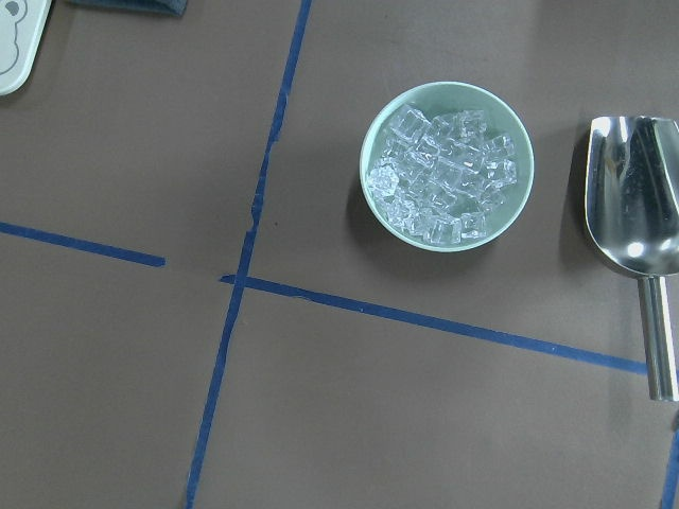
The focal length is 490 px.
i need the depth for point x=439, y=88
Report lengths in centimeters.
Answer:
approx. 39.4 cm
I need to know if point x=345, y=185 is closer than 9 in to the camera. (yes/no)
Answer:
no
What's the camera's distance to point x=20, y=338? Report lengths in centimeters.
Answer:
approx. 45.6 cm
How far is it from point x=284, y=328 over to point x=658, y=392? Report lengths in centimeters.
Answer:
approx. 30.1 cm
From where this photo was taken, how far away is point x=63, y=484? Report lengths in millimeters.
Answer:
approx. 445 mm
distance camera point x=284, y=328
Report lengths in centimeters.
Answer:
approx. 44.2 cm
